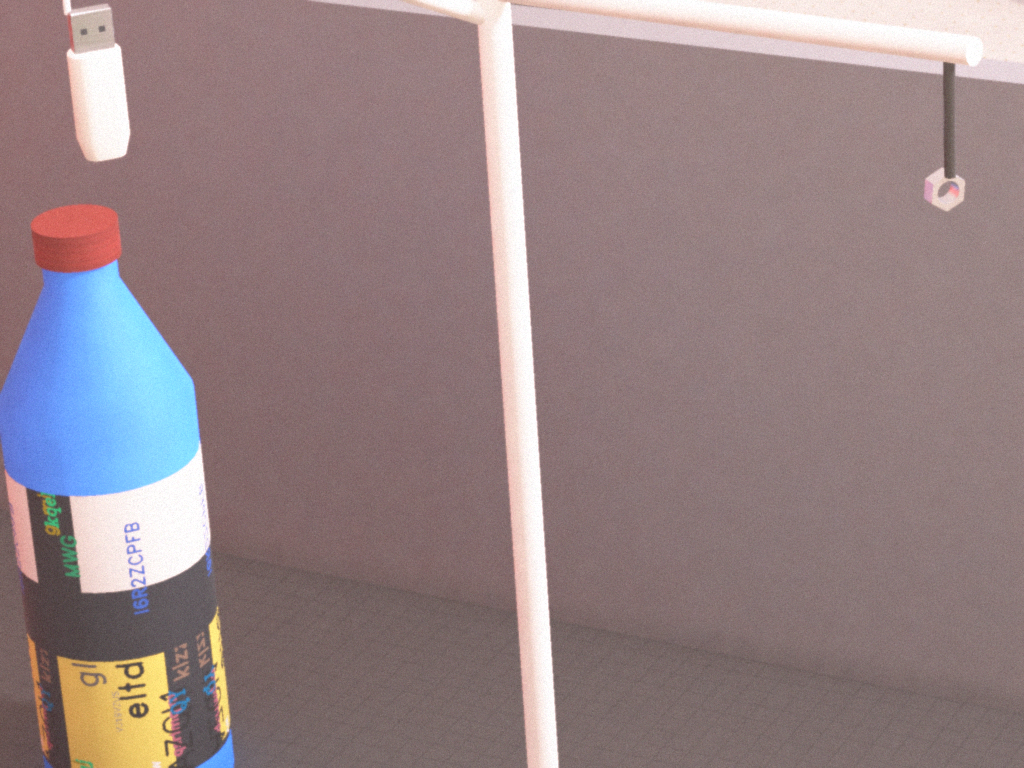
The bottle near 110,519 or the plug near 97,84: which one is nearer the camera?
the plug

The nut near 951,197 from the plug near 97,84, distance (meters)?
0.24 m

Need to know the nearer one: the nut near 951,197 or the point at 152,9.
the nut near 951,197

